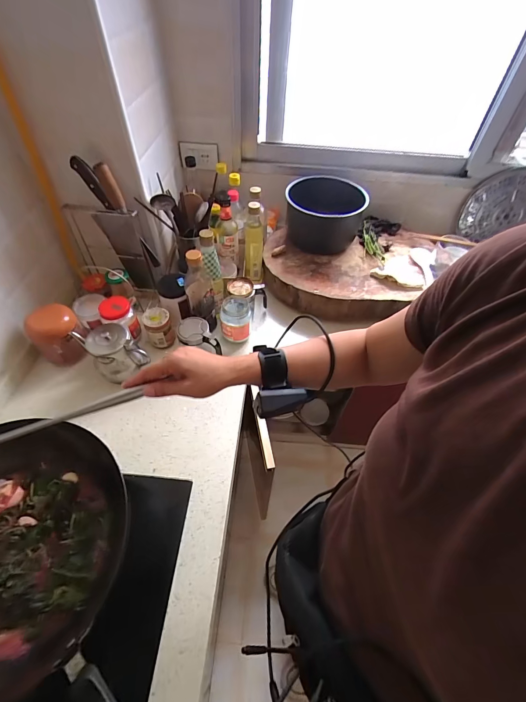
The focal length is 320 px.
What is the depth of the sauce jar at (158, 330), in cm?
83.6
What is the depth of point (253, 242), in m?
0.919
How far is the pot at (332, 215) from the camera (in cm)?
98.2
